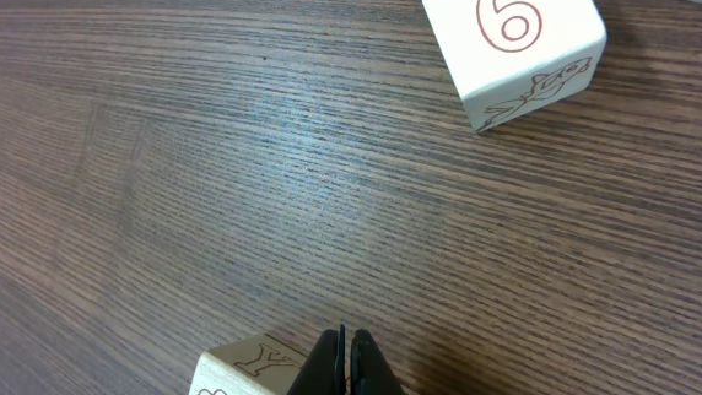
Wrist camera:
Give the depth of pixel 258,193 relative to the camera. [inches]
5.7 in
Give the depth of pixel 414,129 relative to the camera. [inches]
4.9 in
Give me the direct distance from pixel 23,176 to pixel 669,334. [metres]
0.278 m
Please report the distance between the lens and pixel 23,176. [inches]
8.2 in
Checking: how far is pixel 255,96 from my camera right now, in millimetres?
151 mm
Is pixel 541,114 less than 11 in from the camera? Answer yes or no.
yes
